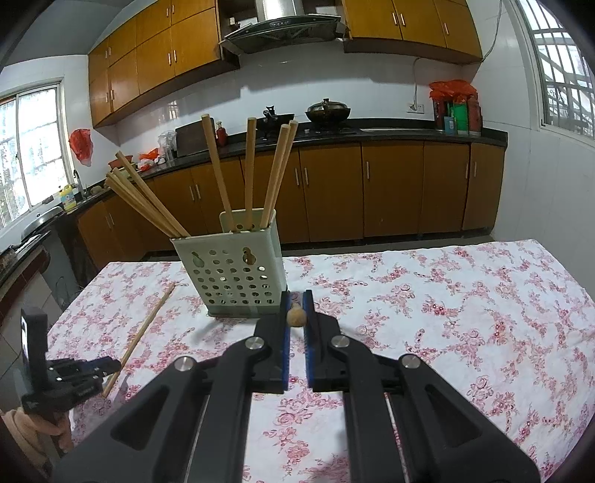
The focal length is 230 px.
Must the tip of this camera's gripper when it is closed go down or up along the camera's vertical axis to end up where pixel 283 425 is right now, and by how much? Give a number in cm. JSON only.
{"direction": "down", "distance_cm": 15.1}

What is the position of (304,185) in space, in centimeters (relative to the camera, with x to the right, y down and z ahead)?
(5.2, -36.6, 142.9)

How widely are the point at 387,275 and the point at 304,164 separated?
1135 mm

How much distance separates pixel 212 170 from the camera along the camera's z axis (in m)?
1.43

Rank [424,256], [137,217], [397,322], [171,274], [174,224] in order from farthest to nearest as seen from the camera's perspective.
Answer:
[137,217] > [171,274] > [424,256] > [397,322] > [174,224]

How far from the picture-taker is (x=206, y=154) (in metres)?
1.59

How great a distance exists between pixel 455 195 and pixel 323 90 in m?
1.32

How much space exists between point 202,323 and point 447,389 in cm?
34.2

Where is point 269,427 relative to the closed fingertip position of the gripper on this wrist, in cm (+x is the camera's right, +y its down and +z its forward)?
(-2.8, 15.5, 4.8)

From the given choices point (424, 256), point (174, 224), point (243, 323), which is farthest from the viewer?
point (424, 256)

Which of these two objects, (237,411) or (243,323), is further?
(243,323)

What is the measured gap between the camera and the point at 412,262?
38.4cm

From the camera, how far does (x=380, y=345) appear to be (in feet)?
0.83

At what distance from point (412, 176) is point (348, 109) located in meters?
0.64

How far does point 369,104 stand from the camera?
5.182 feet

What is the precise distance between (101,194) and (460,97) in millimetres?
2988

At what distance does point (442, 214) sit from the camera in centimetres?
140.1

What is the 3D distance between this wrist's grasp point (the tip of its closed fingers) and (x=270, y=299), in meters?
0.19

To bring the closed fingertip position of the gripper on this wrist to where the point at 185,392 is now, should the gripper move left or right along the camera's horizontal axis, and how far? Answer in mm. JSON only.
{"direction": "left", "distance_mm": 35}

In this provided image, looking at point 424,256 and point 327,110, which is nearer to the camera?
point 424,256

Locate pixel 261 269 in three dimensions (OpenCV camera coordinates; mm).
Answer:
(-42, 33, 280)

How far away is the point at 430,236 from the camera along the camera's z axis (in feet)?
5.09

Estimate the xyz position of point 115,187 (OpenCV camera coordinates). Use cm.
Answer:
(-19.5, -6.0, 18.5)

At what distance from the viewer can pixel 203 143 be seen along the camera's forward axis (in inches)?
71.71

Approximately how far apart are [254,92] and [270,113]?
1.839 ft

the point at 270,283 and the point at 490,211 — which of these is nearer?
the point at 270,283

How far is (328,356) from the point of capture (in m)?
0.07
